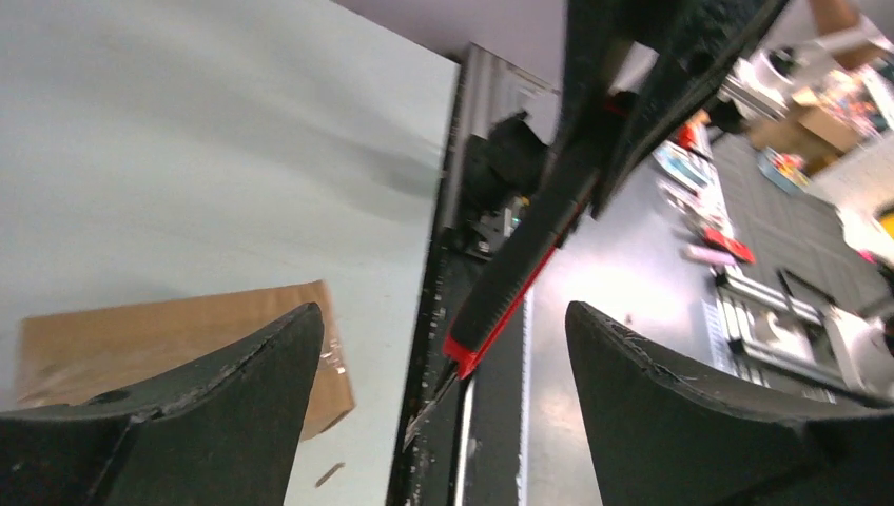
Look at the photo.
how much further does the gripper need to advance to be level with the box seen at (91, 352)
roughly 0.040m
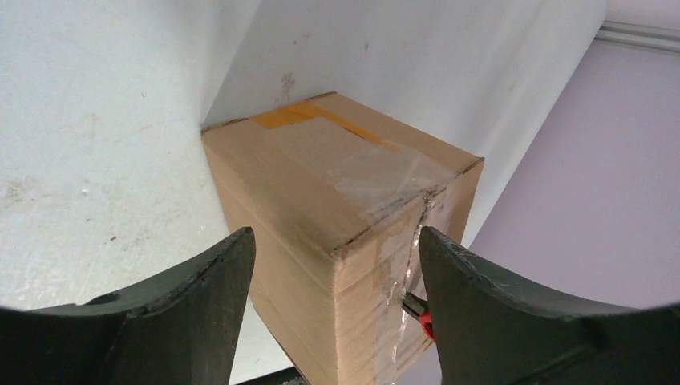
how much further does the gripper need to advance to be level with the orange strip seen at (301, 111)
roughly 0.092m
